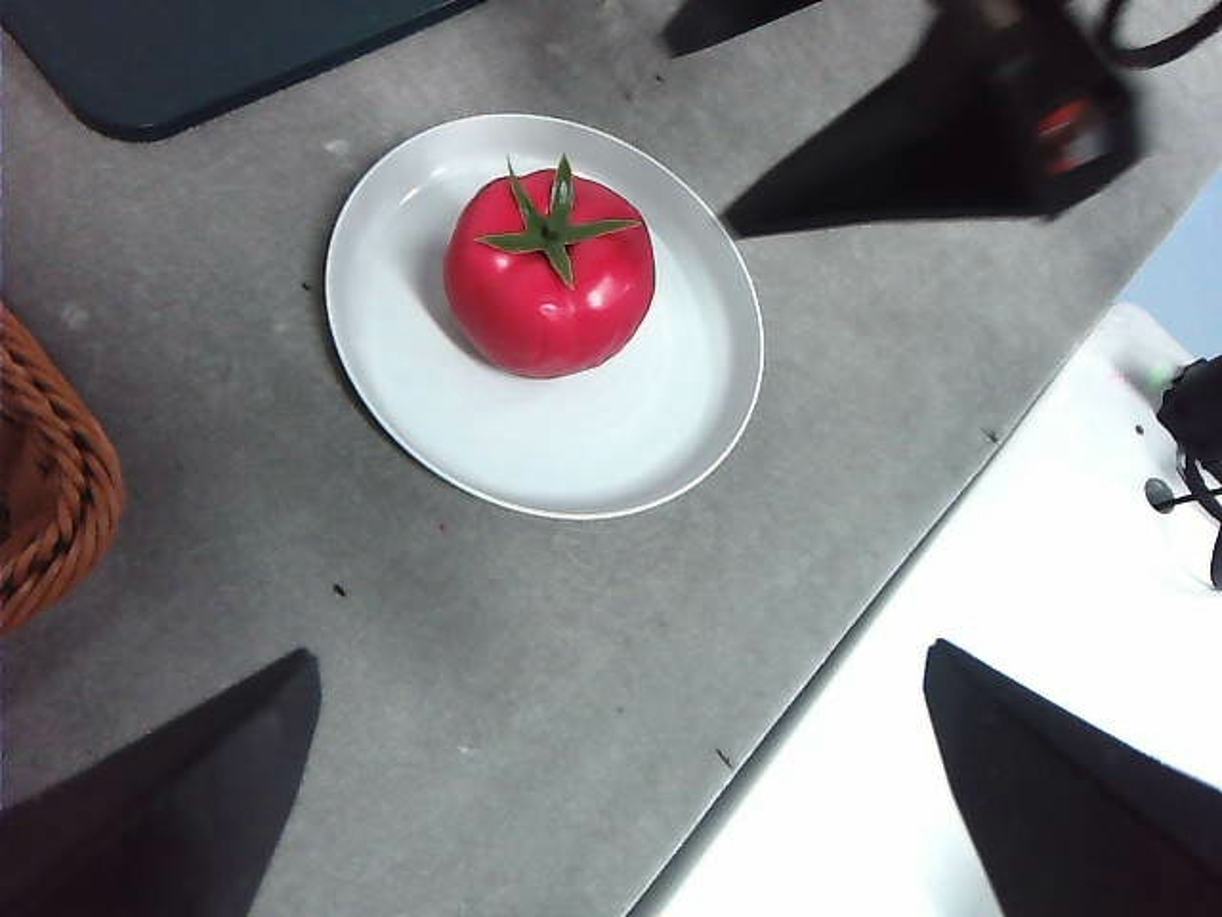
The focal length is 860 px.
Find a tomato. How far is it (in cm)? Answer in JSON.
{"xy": [550, 274], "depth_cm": 30.7}
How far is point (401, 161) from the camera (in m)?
0.360
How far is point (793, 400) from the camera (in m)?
0.406
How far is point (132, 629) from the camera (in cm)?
28.4
